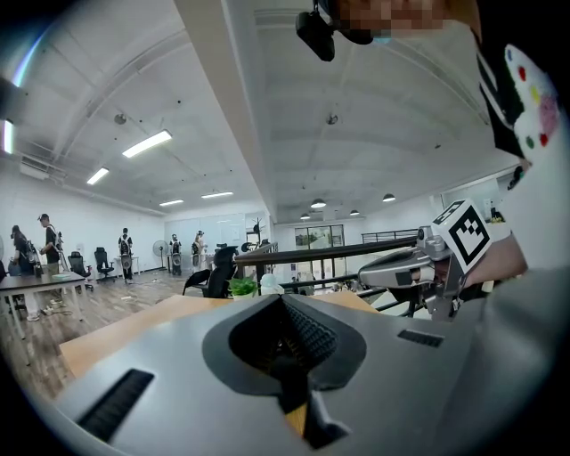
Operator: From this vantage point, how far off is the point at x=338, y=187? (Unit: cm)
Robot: The point at x=338, y=187 sits 648 centimeters from the camera.
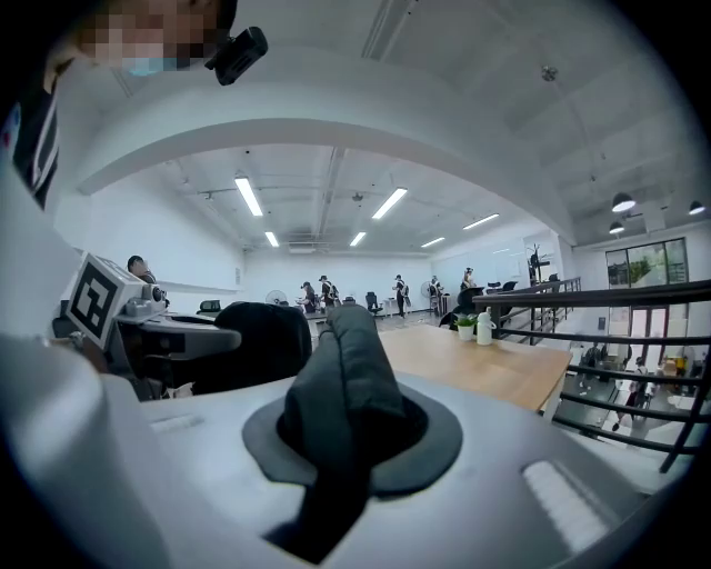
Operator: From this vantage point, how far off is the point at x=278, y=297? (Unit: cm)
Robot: The point at x=278, y=297 sits 583 centimeters from the camera.
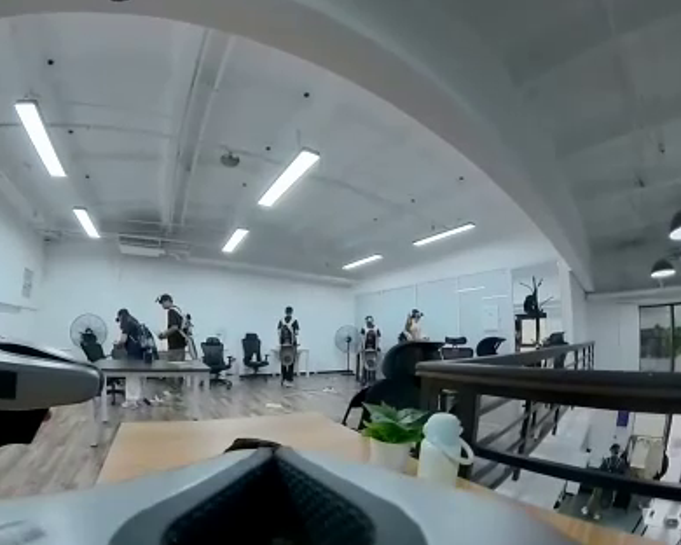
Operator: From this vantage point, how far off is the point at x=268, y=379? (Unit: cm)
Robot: The point at x=268, y=379 sits 572 centimeters from the camera.
